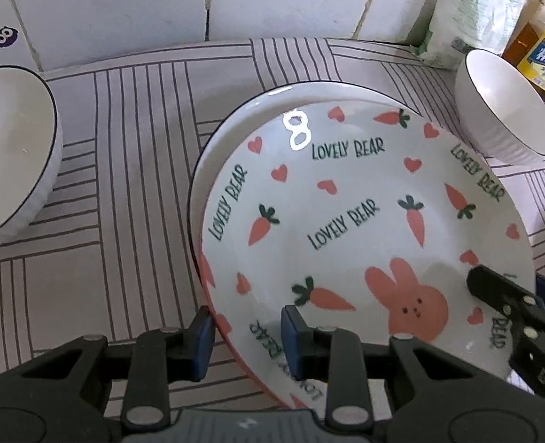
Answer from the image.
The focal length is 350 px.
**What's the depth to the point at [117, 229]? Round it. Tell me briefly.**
8in from the camera.

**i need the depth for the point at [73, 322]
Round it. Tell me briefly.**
Roughly 7in from the viewpoint.

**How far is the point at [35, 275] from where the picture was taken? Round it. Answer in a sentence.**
The camera is 7in from the point at [35, 275].

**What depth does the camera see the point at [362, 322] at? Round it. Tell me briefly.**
7in.

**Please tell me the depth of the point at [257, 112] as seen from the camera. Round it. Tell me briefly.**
8in, roughly.

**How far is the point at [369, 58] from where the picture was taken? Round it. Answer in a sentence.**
It's roughly 13in from the lens.

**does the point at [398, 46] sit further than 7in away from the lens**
yes

